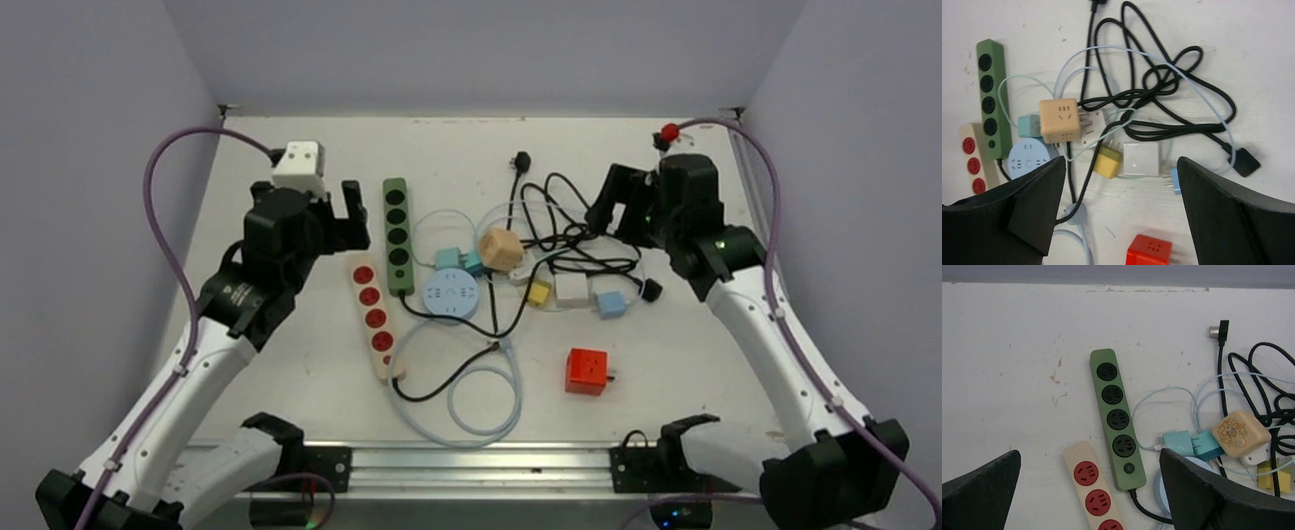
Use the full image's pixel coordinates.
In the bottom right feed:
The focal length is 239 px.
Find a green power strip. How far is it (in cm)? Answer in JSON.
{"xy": [1116, 416], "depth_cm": 38.7}
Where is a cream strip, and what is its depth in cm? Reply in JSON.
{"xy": [1099, 500], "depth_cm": 34.1}
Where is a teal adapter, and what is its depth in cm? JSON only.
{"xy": [1189, 444], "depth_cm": 37.7}
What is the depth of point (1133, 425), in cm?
41.7
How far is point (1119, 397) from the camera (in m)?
0.401
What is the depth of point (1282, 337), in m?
0.519
